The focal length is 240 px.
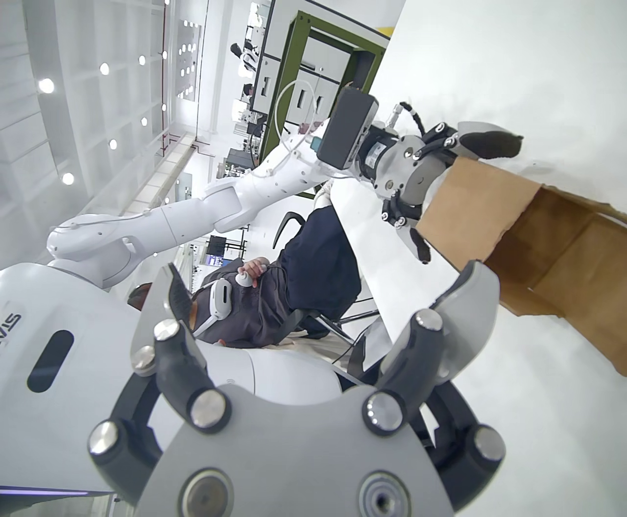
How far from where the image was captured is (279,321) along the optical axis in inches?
35.48

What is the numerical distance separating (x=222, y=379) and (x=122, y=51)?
20.515 ft

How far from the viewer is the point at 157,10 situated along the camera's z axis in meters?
4.486

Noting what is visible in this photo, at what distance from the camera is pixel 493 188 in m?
0.169

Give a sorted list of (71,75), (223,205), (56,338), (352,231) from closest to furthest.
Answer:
(56,338) → (223,205) → (352,231) → (71,75)

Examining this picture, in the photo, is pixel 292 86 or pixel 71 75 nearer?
pixel 292 86

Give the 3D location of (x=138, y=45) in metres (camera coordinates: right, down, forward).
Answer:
(-3.388, -3.958, 4.359)

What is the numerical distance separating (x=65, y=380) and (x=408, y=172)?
0.441m

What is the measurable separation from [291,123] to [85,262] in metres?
1.614

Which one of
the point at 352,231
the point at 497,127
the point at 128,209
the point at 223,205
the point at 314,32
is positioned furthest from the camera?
the point at 128,209

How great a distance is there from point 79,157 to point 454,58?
5.599m

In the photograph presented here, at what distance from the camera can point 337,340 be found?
982 mm

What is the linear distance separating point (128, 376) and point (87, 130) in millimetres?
5534

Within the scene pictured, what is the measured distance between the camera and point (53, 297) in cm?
26.8

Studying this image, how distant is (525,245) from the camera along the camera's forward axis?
19.1cm

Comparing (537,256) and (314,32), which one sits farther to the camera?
(314,32)

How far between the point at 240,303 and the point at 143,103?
6.352 meters

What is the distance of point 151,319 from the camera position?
0.084m

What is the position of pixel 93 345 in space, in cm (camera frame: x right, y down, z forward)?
(-26.4, 12.8, 26.9)

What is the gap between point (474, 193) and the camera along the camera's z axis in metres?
0.183

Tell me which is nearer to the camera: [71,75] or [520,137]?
[520,137]

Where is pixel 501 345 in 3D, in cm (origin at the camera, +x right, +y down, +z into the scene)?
(19.3, 10.3, 21.6)

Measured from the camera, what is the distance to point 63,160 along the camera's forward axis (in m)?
3.629
